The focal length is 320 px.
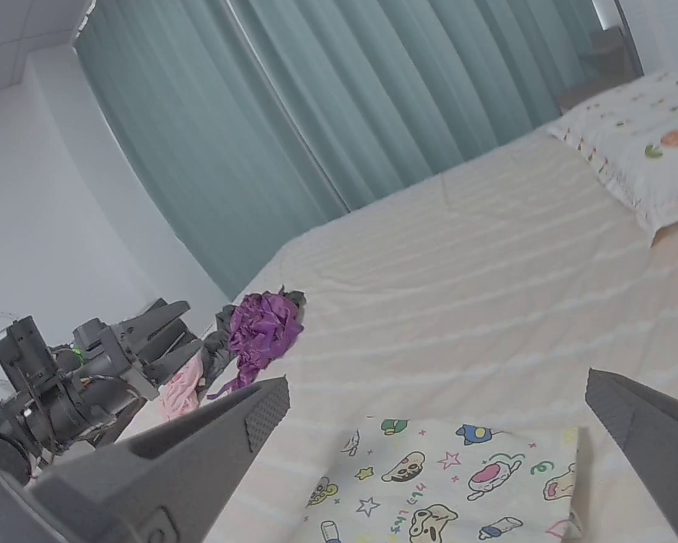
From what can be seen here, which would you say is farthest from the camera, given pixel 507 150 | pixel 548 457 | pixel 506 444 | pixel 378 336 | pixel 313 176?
pixel 313 176

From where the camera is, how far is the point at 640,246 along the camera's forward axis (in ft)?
1.085

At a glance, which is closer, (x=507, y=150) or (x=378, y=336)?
(x=378, y=336)

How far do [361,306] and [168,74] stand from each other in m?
2.178

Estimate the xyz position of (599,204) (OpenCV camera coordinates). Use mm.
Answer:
(485, -116, 457)

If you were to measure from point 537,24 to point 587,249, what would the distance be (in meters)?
1.300

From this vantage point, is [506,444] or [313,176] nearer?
[506,444]

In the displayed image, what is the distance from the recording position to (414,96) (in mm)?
1387

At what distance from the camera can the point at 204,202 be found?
2.369 m

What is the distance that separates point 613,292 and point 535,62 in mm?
1372

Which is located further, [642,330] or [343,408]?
[343,408]

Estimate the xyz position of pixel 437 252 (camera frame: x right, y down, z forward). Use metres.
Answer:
(0.234, -0.044, 0.740)

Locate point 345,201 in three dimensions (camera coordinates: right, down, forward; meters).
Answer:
(0.033, -0.412, 1.892)

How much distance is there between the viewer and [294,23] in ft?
4.584

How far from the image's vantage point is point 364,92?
4.839 feet

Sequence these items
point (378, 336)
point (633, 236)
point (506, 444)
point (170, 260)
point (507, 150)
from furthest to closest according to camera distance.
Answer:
point (170, 260)
point (507, 150)
point (378, 336)
point (633, 236)
point (506, 444)

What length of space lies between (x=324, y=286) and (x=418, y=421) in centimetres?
64.9

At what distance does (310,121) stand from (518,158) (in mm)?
1206

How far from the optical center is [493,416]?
33.6 cm

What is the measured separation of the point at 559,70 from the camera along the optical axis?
1.072 m

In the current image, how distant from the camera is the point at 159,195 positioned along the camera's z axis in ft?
8.410

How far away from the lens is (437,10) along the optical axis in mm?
1110

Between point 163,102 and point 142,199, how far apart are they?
34.56 inches
